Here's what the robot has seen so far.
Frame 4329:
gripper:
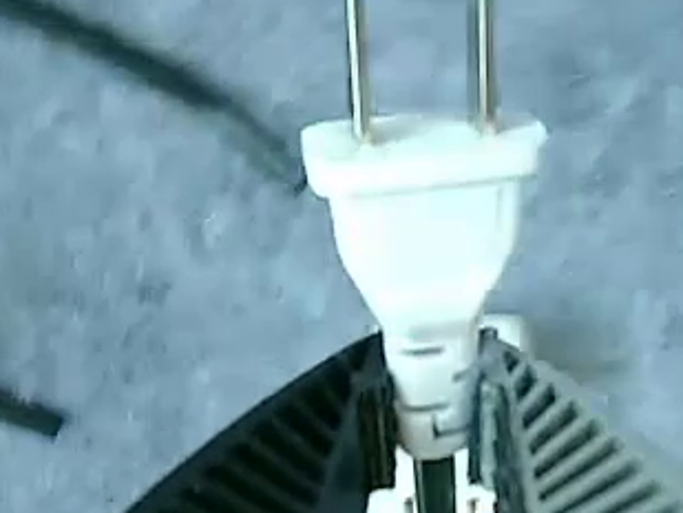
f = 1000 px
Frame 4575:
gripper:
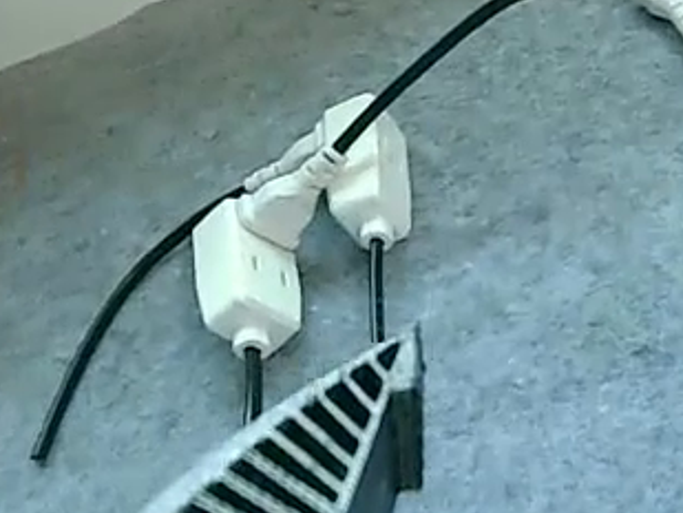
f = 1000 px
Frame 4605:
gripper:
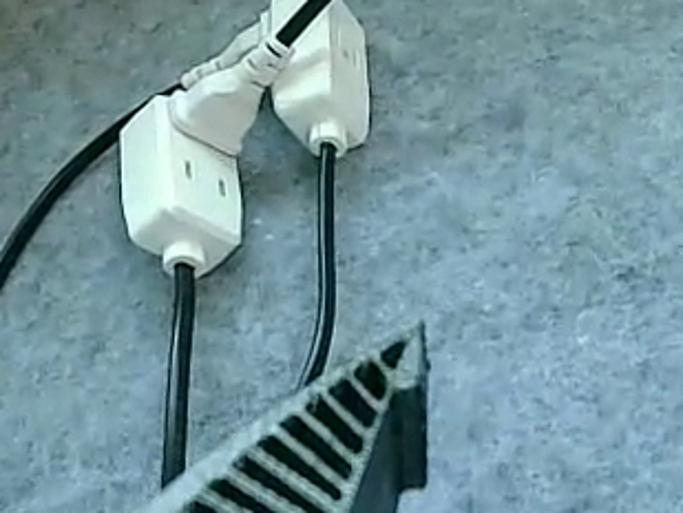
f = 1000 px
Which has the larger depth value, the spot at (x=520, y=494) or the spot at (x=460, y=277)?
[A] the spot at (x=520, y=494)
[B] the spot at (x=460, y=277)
B

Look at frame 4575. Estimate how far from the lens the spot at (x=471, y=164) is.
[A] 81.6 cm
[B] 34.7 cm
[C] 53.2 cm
B

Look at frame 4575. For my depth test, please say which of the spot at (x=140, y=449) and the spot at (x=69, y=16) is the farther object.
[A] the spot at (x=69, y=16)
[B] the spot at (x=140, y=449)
A

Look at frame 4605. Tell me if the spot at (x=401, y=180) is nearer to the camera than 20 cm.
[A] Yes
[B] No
B

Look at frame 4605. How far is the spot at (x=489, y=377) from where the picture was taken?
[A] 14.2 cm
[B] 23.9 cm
B

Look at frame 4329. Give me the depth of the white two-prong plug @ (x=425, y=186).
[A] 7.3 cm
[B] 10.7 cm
B

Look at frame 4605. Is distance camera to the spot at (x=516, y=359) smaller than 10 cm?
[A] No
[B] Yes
A

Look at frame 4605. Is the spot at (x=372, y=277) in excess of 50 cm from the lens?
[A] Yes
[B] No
B

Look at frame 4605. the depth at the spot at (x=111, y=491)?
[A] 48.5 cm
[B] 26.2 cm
B

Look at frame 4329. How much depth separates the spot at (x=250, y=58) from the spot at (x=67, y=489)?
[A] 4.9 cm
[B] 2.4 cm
A

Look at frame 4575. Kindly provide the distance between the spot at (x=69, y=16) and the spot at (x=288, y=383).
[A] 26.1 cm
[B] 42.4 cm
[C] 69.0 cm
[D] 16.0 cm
A

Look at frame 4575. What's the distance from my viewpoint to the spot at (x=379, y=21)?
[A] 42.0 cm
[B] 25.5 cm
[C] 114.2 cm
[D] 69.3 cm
A

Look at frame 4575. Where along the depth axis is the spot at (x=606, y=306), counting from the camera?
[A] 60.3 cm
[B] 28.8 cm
B

